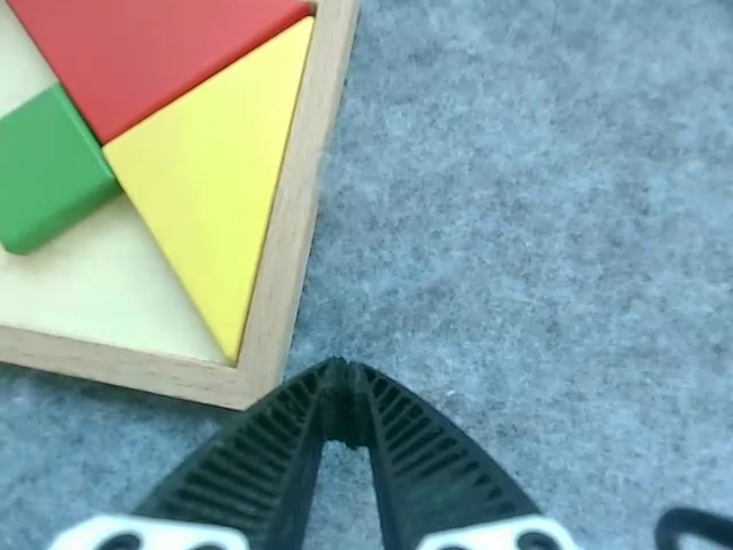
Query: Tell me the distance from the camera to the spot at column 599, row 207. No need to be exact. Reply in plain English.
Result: The spot at column 599, row 207 lies at roughly 5 in from the camera.
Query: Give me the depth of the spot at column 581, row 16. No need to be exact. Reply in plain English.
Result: Relative to the camera, the spot at column 581, row 16 sits at a depth of 6 in.
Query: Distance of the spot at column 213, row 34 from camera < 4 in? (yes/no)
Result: no
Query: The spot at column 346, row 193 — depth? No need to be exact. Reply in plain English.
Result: The range from the camera to the spot at column 346, row 193 is 6 in.
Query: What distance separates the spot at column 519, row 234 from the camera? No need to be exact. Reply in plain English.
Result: The estimated depth of the spot at column 519, row 234 from the camera is 5 in.
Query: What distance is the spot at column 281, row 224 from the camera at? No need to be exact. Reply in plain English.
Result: The range from the camera to the spot at column 281, row 224 is 5 in.
